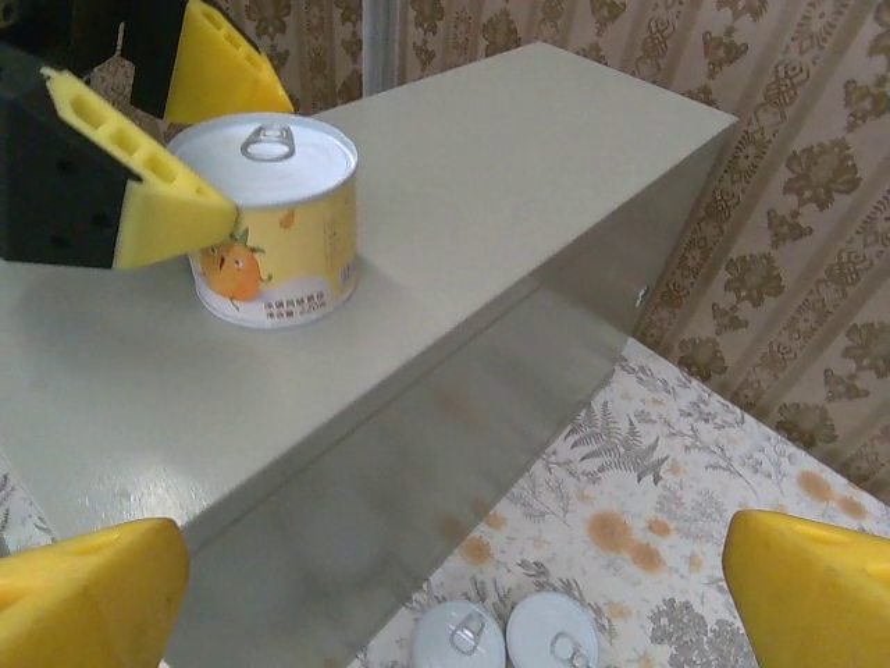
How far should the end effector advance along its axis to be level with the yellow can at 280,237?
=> 13.1 cm
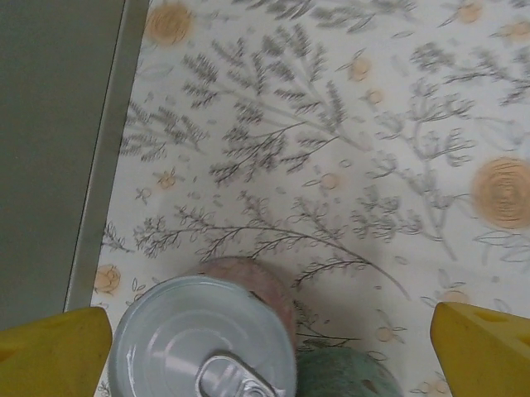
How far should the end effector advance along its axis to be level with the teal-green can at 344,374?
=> 2.9 cm
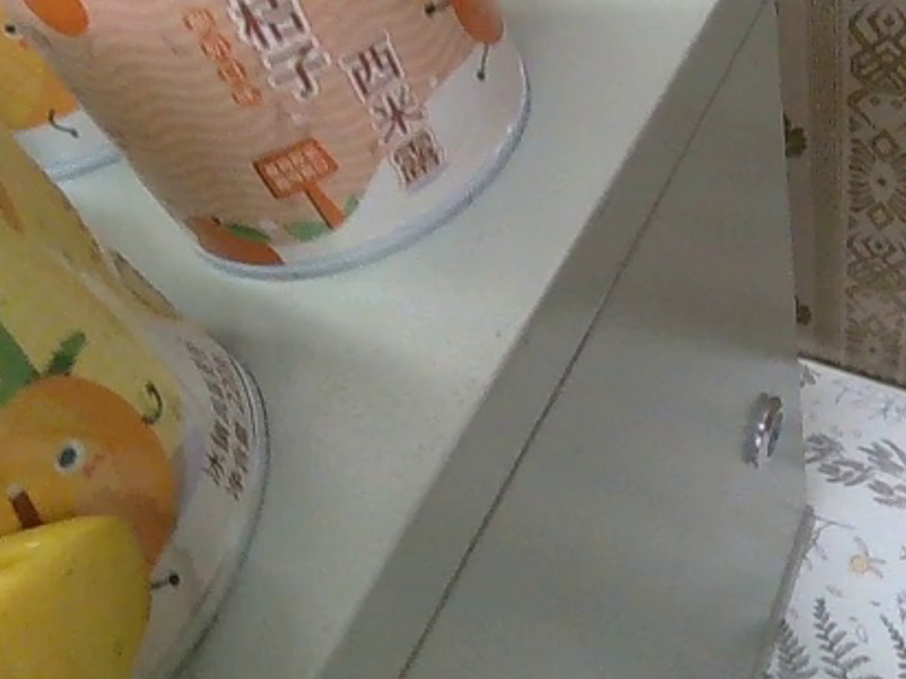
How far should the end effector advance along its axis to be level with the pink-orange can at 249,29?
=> 4.7 cm
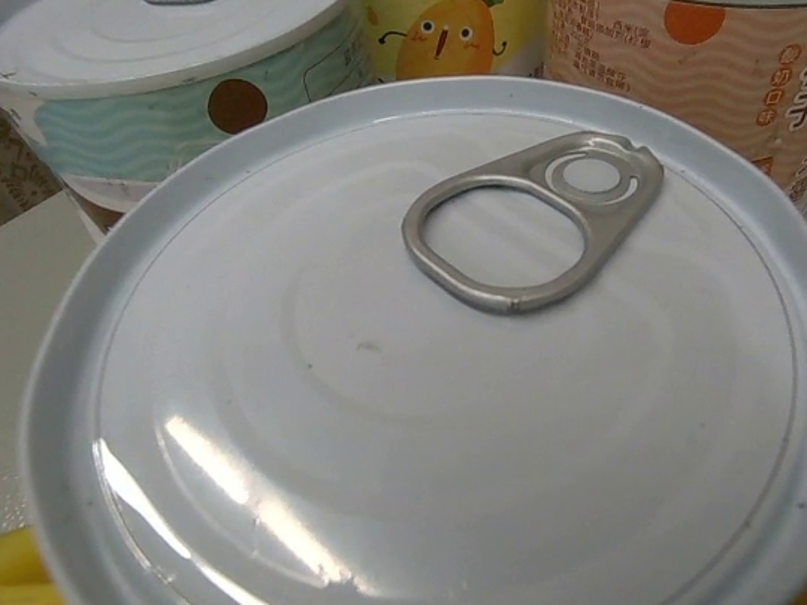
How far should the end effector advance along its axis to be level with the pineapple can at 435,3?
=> 9.3 cm
